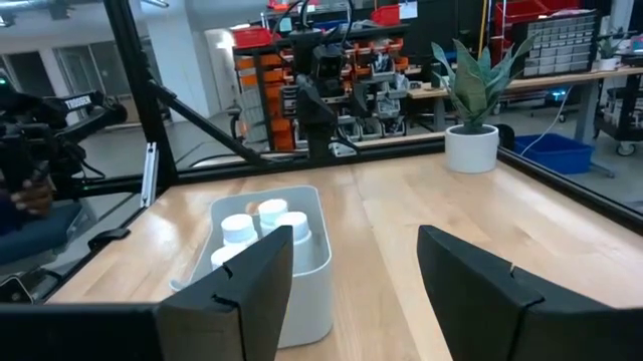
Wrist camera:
Operator: Please say whether the round cap near (273, 207) lies to the right of the robot's hand. Answer in JSON.
Robot: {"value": false}
Operator: Suppose you drive the end effector forward by 20 cm. Would you still come up short of the round cap near (273, 207)? Answer in JSON.
Robot: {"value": true}
